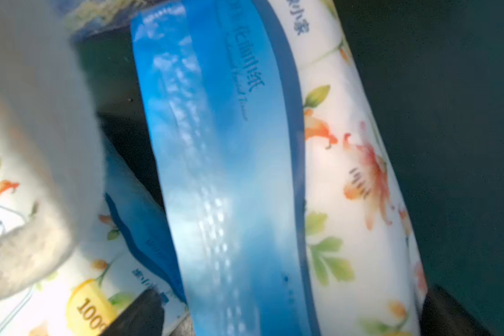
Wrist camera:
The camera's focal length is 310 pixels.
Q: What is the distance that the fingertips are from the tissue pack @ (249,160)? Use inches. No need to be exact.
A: 2
